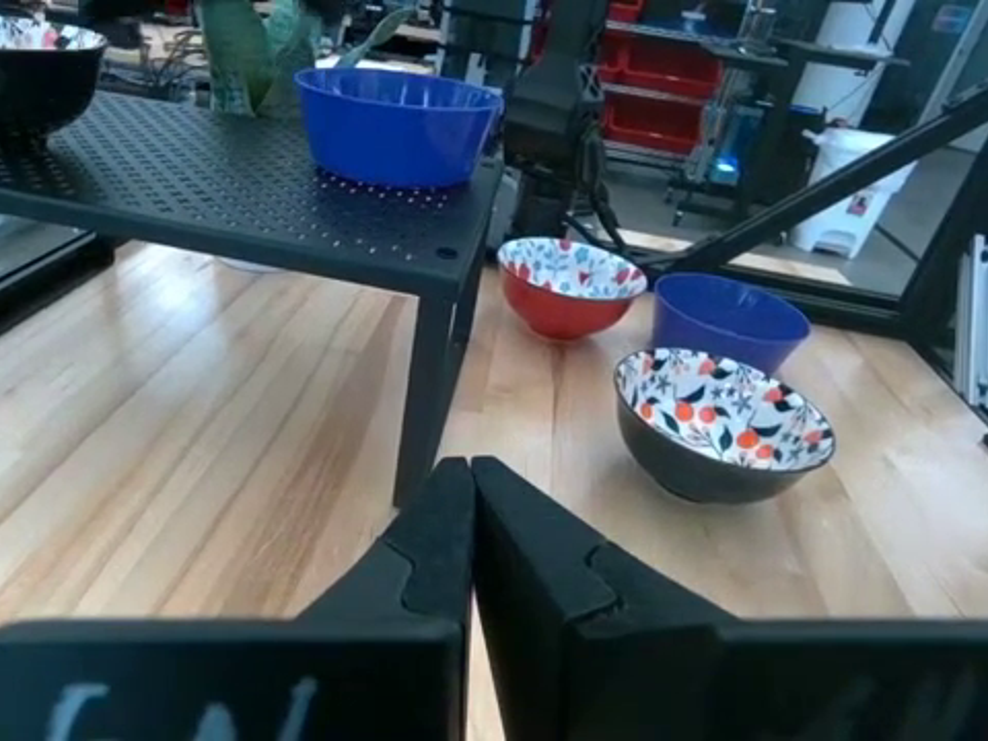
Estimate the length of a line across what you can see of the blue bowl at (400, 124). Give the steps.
Physical size ≈ 10.1 cm
Edge pixels: (302, 117), (484, 140)
Size in the image = √((484 - 302)² + (140 - 117)²) = 183 px
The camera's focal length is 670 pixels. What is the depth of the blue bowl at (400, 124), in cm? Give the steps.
Depth = focal length × physical size / size in the image = 670 × 10.1 / 183 = 37.0 cm
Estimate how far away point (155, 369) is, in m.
0.433
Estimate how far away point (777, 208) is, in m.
0.601
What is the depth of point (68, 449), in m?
0.357
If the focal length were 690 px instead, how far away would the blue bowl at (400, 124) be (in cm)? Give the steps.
Depth = focal length × physical size / size in the image = 690 × 10.1 / 183 = 38.1 cm
